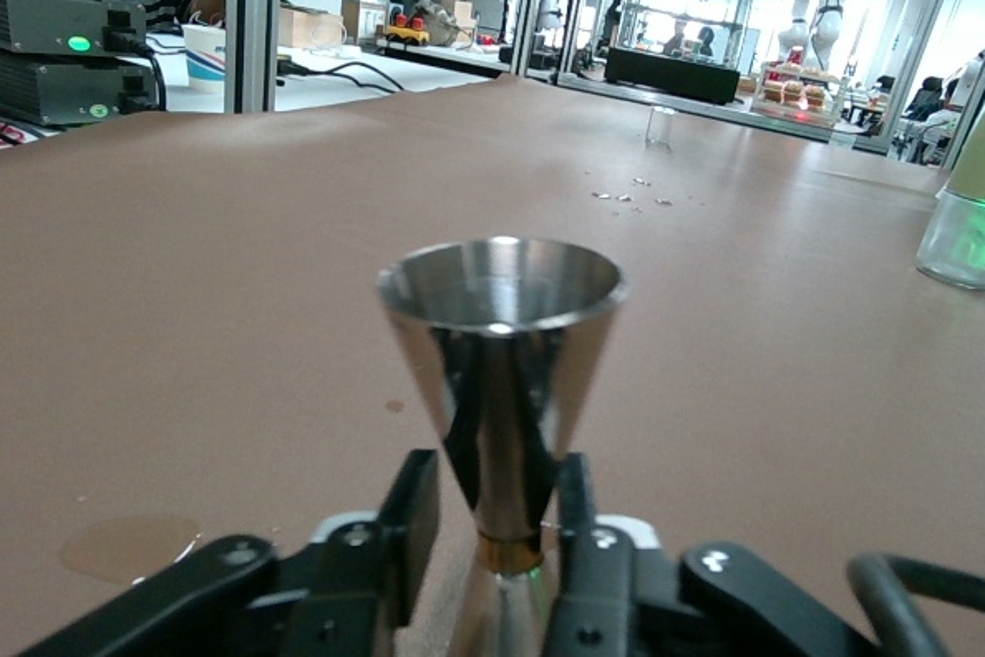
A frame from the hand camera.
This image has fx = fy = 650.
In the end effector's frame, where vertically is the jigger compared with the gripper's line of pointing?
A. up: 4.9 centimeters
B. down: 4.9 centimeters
A
